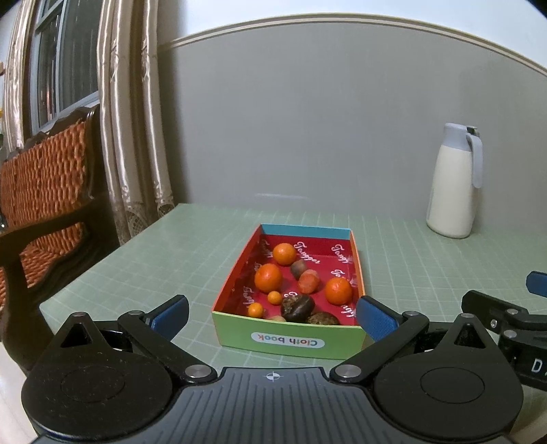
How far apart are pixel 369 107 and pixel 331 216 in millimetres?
303

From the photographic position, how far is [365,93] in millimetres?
545

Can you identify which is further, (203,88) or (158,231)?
(203,88)

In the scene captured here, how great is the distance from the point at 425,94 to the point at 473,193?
279 mm

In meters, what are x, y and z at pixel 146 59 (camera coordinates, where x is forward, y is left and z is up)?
(0.557, 0.377, 0.525)

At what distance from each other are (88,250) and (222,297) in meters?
0.720

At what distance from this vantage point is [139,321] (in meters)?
0.086

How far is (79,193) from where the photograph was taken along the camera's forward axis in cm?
69.9

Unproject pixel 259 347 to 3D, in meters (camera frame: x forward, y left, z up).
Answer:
(0.269, 0.015, -0.126)

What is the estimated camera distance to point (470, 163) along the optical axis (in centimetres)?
41.3

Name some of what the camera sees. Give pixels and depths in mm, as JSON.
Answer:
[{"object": "fruit box", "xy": [291, 338], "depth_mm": 249}, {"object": "green gridded table", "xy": [191, 246], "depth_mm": 510}, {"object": "white jug", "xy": [451, 195], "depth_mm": 464}]

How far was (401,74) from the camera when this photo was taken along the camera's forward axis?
19.40 inches

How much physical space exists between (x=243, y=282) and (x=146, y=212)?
534 millimetres

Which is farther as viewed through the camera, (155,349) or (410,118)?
(410,118)

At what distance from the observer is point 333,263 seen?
439 mm

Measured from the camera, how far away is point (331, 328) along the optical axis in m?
0.231

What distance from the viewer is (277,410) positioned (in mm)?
47

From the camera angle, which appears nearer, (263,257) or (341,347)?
(341,347)
